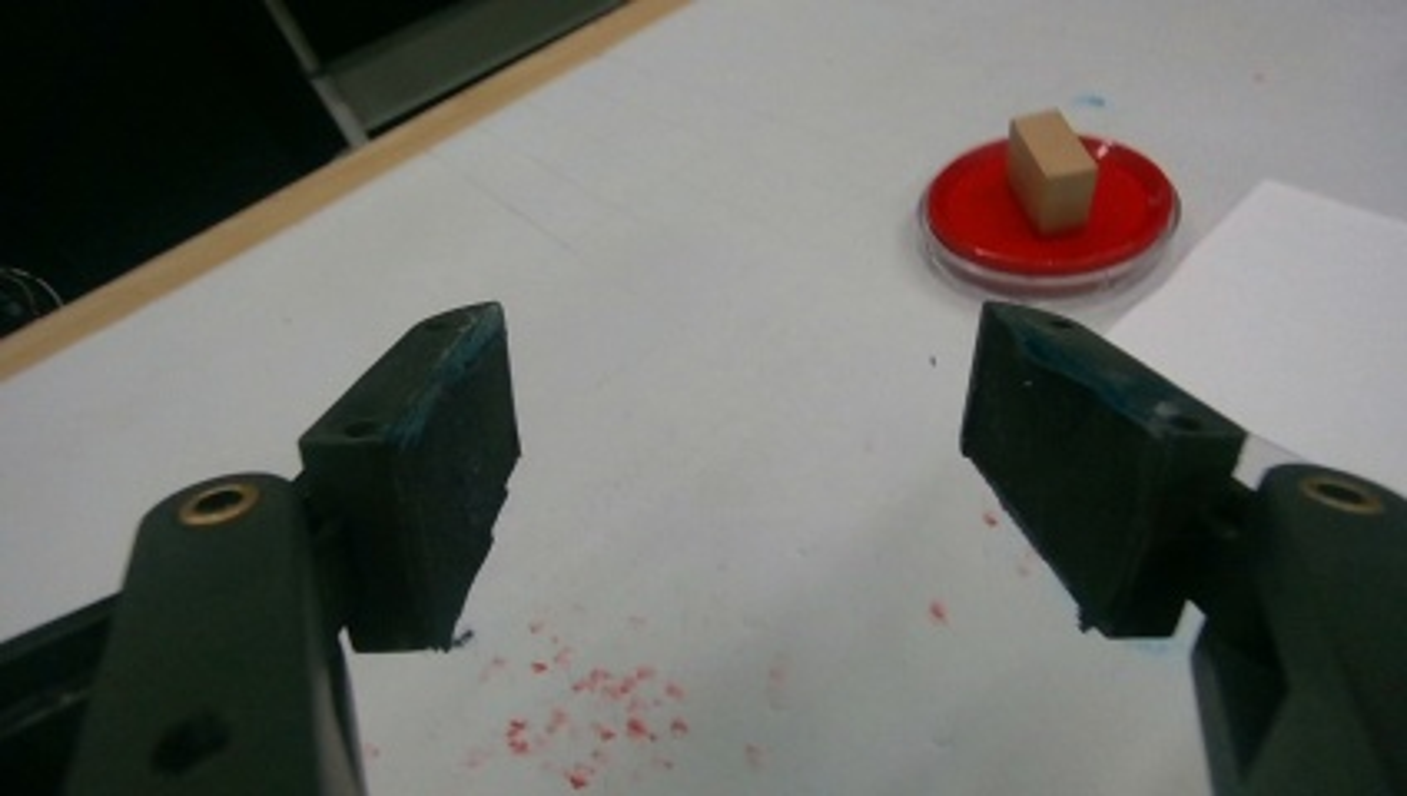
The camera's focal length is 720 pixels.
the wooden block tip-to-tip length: 3.9 cm.
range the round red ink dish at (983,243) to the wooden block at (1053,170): 3.0 cm.
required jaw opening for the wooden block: 2.4 cm.
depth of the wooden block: 21.0 cm.
